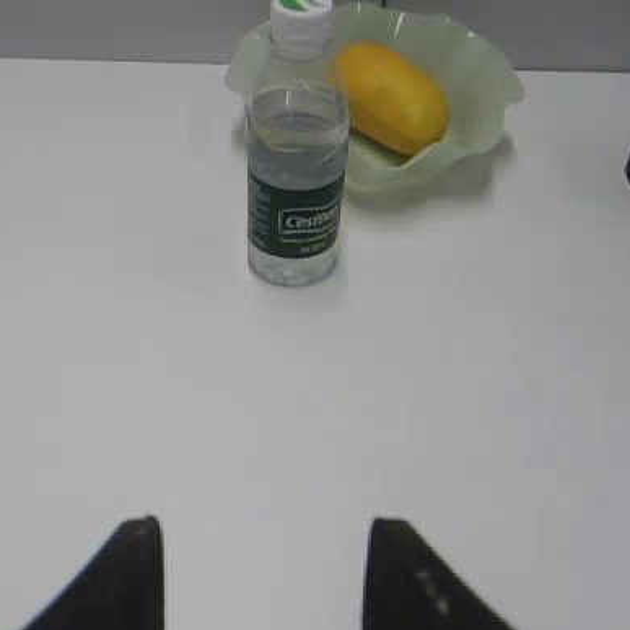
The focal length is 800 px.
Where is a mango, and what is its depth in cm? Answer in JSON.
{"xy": [389, 96], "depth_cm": 57.9}
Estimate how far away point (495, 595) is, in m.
0.377
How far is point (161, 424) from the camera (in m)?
0.439
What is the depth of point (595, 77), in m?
0.690
